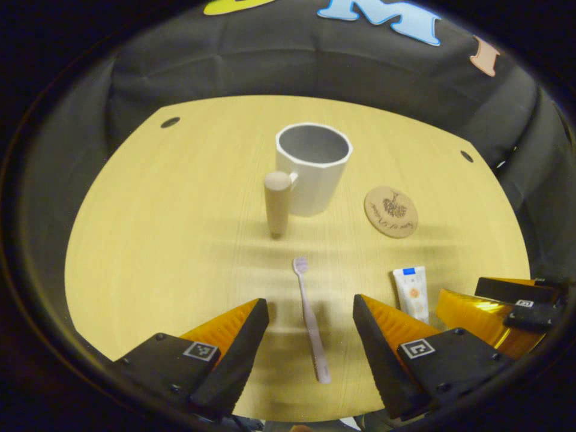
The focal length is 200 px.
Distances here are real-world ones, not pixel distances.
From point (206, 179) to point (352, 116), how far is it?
0.395 m

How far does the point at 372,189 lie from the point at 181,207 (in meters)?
0.312

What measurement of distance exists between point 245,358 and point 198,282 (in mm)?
160

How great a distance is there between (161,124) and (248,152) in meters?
0.376

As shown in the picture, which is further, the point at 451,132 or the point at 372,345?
the point at 451,132

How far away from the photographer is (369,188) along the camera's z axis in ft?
0.980

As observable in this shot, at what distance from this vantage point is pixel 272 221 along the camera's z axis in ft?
0.696

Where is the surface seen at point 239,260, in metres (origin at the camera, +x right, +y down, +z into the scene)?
(-0.061, 0.062, 0.230)

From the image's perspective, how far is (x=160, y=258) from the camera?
225 mm

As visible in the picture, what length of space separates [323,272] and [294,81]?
58.4cm

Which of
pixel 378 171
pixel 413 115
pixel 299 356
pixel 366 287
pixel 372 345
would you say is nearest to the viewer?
pixel 372 345

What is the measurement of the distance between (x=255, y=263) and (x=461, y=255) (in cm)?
35.2

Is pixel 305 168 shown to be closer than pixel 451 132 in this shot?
Yes

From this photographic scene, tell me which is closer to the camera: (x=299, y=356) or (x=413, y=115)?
(x=299, y=356)

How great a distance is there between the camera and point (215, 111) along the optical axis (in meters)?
0.433

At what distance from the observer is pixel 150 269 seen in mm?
215

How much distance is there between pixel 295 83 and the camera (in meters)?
0.452

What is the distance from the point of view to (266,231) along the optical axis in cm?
25.3

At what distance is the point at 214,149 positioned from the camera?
1.130 ft

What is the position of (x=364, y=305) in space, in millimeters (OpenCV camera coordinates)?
(55, 75, 120)

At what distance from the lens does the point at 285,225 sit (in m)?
0.227

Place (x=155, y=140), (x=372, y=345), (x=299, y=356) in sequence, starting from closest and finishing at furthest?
(x=372, y=345)
(x=299, y=356)
(x=155, y=140)

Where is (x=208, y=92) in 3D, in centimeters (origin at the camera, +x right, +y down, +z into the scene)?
(-28.3, -48.0, 48.5)
